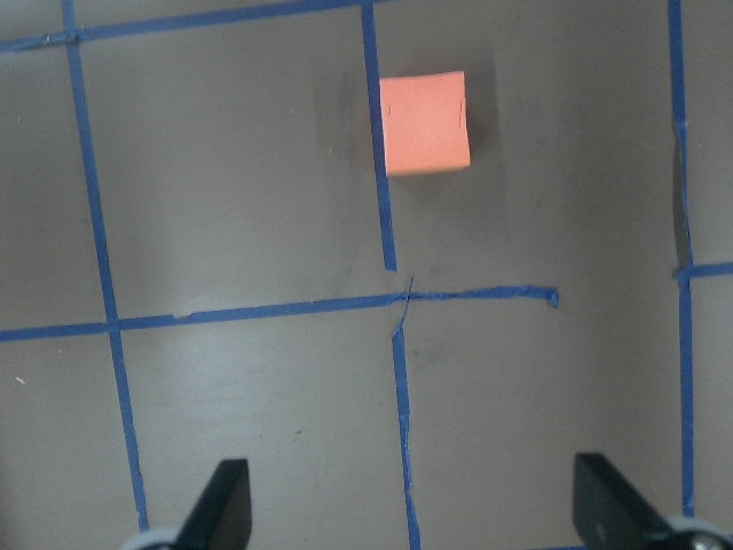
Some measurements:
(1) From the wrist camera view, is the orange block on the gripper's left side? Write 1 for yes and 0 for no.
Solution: 0
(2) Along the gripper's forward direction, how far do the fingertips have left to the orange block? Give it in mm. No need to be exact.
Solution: 235 mm
